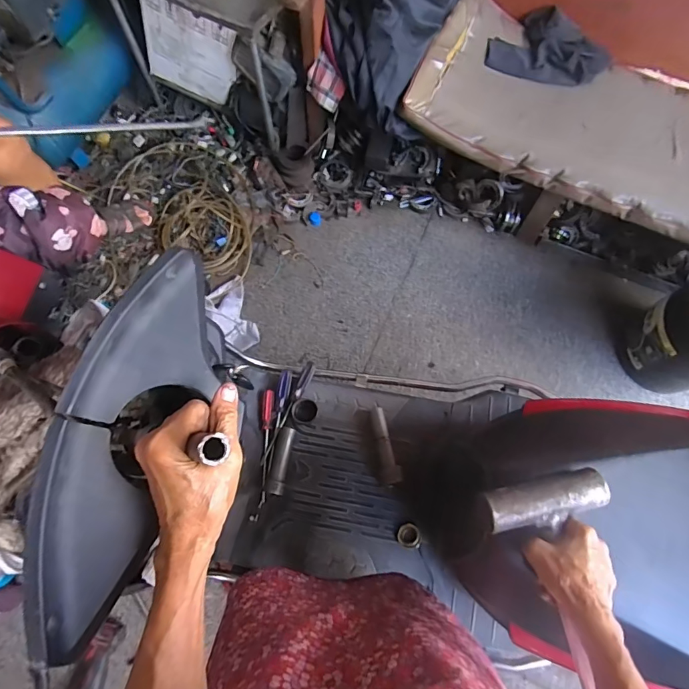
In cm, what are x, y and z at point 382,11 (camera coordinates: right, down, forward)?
(8.7, -76.6, 100.2)

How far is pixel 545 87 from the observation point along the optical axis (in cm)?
115.0

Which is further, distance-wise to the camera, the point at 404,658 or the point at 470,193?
the point at 470,193

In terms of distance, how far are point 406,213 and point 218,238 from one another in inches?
24.49

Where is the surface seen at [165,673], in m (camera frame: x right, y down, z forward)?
(-0.122, 0.223, 0.296)

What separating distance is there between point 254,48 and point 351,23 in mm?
242

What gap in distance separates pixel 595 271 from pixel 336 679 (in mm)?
1340

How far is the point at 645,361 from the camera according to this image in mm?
1207

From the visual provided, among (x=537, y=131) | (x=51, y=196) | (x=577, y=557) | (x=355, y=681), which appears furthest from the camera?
(x=537, y=131)

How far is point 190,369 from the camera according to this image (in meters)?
0.395

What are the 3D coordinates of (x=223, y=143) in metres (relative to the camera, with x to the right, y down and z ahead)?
(-0.399, -0.661, 1.435)

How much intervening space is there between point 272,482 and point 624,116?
1239mm

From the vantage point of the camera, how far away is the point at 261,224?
55.79 inches

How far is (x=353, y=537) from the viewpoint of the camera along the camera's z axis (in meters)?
0.835

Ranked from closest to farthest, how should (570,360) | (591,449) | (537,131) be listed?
(591,449) → (537,131) → (570,360)

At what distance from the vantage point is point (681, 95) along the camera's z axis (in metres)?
1.129

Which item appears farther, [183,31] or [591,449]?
[183,31]

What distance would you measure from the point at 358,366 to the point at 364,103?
0.721 meters

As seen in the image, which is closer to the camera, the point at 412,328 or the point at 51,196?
the point at 51,196

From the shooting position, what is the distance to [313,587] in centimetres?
66.7

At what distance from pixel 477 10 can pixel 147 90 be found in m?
1.048

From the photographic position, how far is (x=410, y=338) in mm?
1344

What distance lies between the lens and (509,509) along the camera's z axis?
47.1 centimetres
